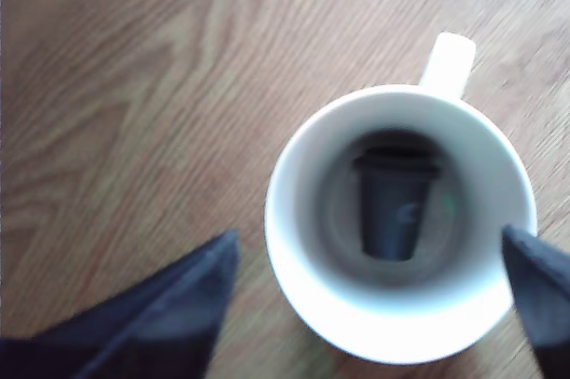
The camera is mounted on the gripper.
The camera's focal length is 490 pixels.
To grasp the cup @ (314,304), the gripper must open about 0.082 m.
